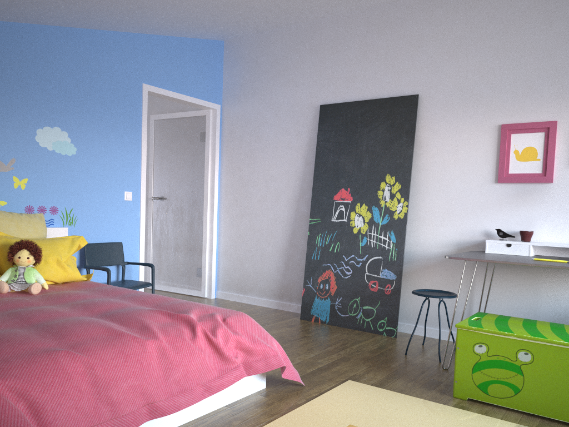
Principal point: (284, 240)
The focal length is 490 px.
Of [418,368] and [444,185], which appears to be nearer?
[418,368]

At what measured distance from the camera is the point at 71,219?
13.3ft

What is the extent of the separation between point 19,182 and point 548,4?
4089mm

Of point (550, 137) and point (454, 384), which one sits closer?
point (454, 384)

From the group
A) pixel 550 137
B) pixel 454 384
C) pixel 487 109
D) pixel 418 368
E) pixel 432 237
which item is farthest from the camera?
pixel 432 237

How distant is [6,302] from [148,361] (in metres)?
1.01

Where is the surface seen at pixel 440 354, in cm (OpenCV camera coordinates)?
(114, 84, 360)

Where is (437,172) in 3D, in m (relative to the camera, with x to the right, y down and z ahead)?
(1.26, -0.56, 4.03)

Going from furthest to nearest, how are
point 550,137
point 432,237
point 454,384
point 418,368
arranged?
point 432,237
point 550,137
point 418,368
point 454,384

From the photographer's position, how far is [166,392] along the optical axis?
212 centimetres

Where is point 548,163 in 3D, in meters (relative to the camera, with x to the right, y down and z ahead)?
(1.90, -0.56, 3.54)

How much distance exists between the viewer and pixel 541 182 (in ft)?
11.7

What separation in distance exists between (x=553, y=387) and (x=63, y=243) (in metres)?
3.07

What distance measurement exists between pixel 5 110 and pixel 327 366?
2934 mm

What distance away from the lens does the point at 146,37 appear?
4.54 meters

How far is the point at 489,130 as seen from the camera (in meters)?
3.79

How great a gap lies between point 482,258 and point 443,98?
59.7 inches

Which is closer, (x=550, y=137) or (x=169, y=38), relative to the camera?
(x=550, y=137)

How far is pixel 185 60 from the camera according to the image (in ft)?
16.2

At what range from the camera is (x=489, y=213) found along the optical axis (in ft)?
12.5

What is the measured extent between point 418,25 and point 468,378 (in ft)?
9.52

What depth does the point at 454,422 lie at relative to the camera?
7.91ft

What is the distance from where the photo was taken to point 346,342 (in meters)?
3.85
